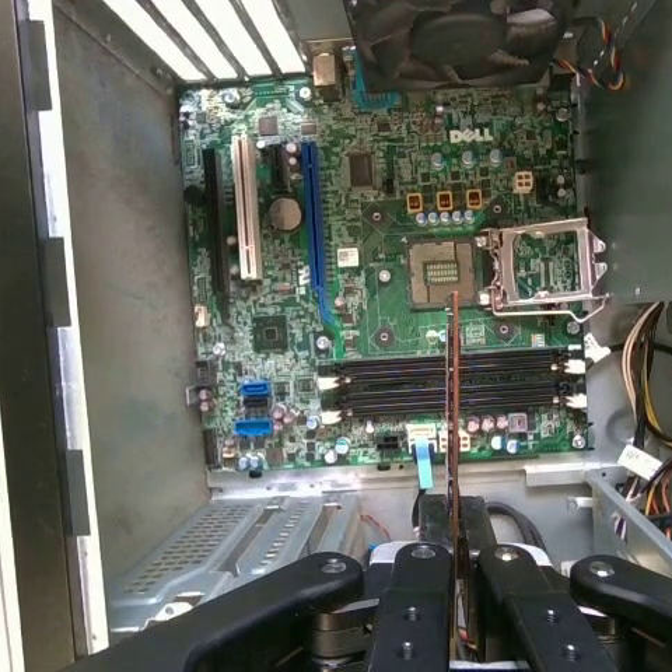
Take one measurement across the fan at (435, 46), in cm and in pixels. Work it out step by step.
Real size ≈ 9.2 cm
Edge pixels: (356, 46), (556, 46)
Apparent size = 556 − 356 = 200 px
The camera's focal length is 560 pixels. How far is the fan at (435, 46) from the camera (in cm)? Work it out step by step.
Depth = focal length × real size / apparent size = 560 × 9.2 / 200 = 25.8 cm
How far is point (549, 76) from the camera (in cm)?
31.6
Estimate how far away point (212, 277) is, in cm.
34.3
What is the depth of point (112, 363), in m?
0.265
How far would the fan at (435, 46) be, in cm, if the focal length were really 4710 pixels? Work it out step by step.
Depth = focal length × real size / apparent size = 4710 × 9.2 / 200 = 216.7 cm
